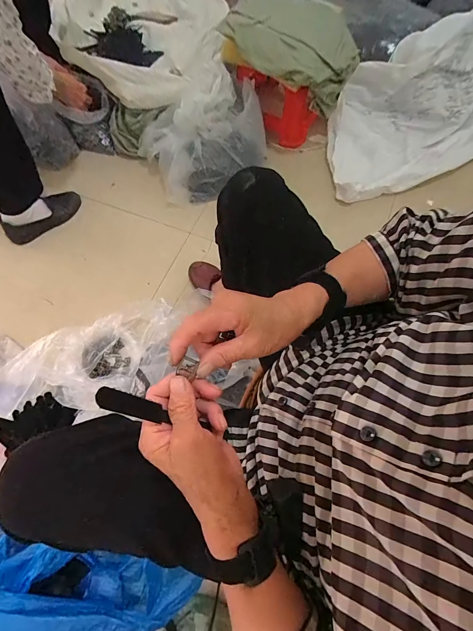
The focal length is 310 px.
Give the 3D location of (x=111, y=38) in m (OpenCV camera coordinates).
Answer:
(-0.447, -0.993, 1.221)

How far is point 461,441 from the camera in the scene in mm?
187

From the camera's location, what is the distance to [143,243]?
1.086m

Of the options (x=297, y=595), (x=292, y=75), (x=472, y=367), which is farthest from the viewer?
(x=292, y=75)

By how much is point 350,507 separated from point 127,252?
1.032 metres

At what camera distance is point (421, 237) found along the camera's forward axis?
13.13 inches

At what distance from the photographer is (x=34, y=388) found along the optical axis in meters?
0.848

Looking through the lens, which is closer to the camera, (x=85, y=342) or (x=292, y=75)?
(x=85, y=342)

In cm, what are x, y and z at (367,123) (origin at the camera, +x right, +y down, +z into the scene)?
(49.9, -71.6, 119.6)

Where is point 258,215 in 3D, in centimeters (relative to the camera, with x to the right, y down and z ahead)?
(4.0, -16.9, 54.1)

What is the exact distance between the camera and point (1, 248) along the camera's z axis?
3.494ft

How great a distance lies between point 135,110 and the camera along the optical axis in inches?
45.19

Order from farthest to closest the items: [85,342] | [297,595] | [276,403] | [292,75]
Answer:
[292,75] > [85,342] > [276,403] > [297,595]

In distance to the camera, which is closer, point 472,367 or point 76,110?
point 472,367

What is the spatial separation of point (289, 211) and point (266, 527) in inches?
17.73

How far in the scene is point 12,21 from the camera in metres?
0.745

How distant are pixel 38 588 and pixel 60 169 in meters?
1.210

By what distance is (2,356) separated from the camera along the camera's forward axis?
902mm

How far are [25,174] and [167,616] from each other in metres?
1.274

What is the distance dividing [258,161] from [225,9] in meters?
0.606

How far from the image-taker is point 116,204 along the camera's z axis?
115.6 centimetres

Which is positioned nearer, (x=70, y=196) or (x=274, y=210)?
(x=274, y=210)

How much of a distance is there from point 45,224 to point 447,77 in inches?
58.25
